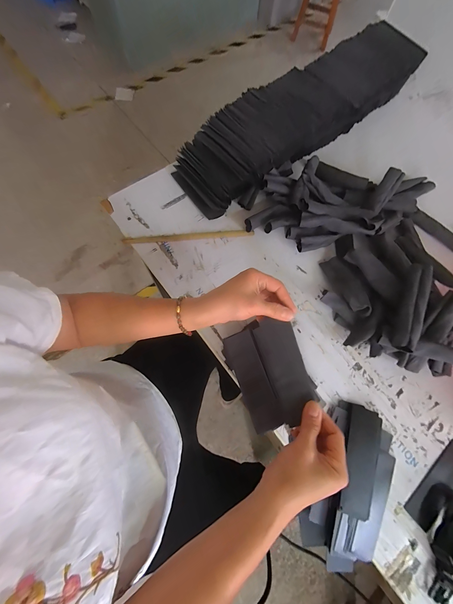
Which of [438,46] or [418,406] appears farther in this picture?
[438,46]

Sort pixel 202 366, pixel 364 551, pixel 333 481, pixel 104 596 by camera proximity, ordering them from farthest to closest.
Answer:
pixel 202 366
pixel 364 551
pixel 333 481
pixel 104 596

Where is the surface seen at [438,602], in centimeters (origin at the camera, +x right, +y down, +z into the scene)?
(30.6, 43.6, 35.6)

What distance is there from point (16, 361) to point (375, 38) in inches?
38.23

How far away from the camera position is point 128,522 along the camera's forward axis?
299mm

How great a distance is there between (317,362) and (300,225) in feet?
0.872

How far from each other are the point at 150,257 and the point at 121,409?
285 millimetres

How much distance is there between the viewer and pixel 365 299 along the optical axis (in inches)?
17.45

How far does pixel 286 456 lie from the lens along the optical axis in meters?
0.286

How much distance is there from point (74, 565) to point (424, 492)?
0.495 metres

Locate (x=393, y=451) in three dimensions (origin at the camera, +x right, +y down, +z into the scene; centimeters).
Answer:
(28.2, 25.2, 41.6)

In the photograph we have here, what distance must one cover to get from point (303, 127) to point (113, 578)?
0.694 meters

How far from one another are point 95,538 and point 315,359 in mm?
384

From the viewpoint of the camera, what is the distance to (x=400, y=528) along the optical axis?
1.260 feet

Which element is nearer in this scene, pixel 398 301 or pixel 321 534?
pixel 321 534

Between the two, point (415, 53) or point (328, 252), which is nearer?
point (328, 252)

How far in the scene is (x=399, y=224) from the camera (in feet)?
1.759

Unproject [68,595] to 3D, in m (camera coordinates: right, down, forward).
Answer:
(-0.113, 0.210, 0.176)

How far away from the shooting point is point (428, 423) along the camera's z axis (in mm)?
433

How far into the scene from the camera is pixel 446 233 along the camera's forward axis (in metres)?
0.545

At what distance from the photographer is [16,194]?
1649 millimetres

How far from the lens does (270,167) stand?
509 millimetres

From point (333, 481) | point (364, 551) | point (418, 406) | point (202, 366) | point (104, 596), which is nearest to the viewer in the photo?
point (104, 596)
